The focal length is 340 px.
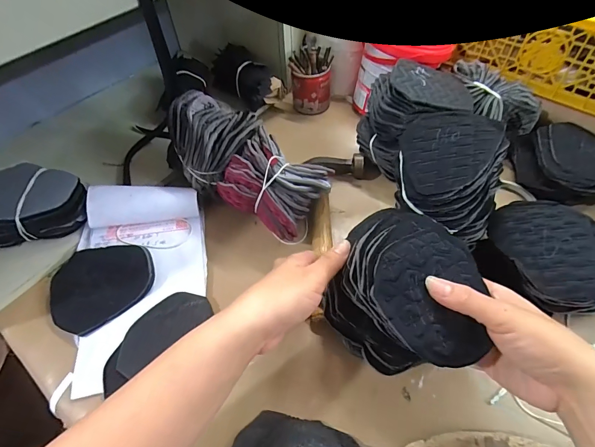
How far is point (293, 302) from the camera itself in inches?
9.95

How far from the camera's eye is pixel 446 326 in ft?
0.854

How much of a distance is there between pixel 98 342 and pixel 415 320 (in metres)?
0.308

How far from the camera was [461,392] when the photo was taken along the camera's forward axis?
1.044 ft

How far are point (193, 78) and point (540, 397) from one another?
0.579 m

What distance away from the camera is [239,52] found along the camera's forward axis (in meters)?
0.578

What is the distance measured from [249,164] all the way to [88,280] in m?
0.219

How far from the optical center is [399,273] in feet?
0.856

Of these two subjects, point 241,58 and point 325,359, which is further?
point 241,58

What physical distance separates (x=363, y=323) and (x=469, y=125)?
216 mm

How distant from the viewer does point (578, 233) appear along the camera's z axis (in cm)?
33.6

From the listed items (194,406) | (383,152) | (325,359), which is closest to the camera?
(194,406)

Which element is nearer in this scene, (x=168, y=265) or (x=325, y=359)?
(x=325, y=359)

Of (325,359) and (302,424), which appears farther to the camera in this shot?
(325,359)

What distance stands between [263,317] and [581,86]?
48.7 centimetres

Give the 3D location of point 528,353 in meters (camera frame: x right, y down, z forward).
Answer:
(0.156, 0.087, 0.230)

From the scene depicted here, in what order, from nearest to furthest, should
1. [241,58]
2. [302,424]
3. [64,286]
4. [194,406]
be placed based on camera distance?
[194,406], [302,424], [64,286], [241,58]

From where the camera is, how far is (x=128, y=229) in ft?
1.379

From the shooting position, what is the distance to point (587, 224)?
341 mm

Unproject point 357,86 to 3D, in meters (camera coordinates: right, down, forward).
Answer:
(0.094, -0.213, 0.529)

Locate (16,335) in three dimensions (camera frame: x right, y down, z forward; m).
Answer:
(-0.295, 0.118, 0.357)

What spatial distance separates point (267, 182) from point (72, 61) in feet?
1.441

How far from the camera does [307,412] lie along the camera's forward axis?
0.308 m
